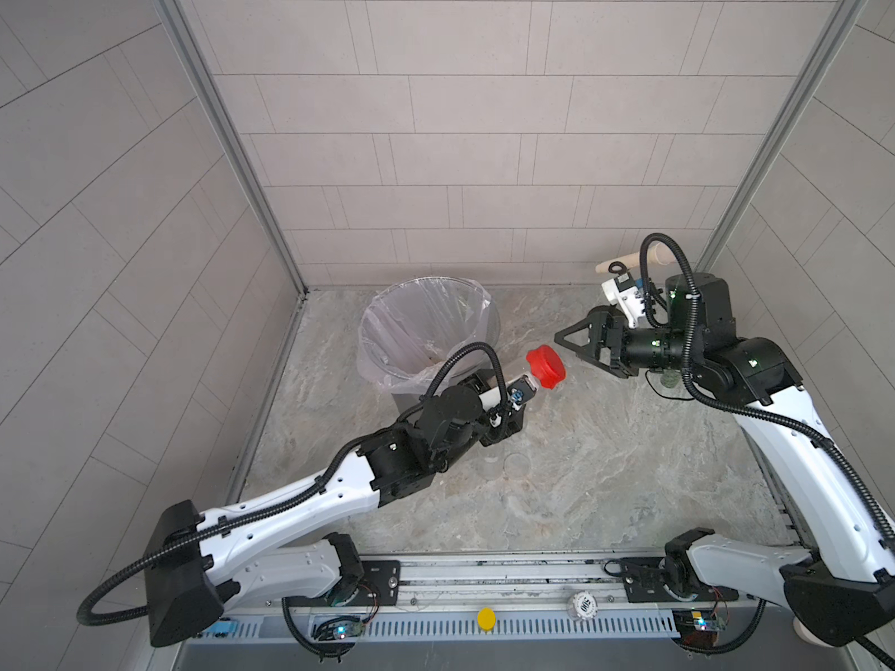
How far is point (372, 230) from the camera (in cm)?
111.8
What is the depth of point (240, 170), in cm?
93.7
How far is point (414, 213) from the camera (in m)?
1.076
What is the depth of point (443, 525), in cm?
80.9
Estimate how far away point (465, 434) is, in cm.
52.3
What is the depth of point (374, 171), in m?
0.981
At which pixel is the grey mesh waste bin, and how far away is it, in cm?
(409, 329), 89.5 cm
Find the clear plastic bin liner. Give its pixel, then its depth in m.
(408, 329), 0.889 m
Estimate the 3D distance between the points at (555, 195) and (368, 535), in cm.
87.3
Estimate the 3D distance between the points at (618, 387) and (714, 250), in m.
0.483
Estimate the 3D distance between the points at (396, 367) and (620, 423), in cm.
55.0
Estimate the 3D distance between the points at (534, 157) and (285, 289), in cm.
76.7
